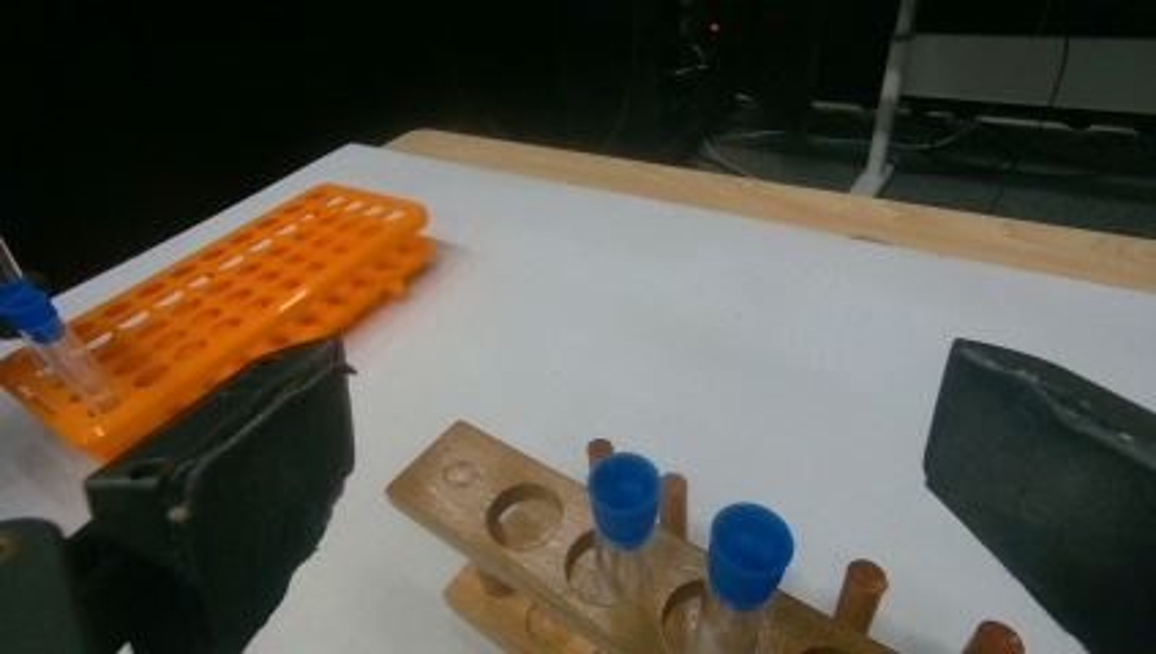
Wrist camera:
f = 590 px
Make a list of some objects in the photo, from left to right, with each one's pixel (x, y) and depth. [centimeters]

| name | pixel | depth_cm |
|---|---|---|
| orange test tube rack | [312, 265] | 38.2 |
| wooden test tube rack | [524, 527] | 18.3 |
| blue capped test tube | [622, 489] | 13.7 |
| blue capped test tube | [751, 549] | 12.0 |

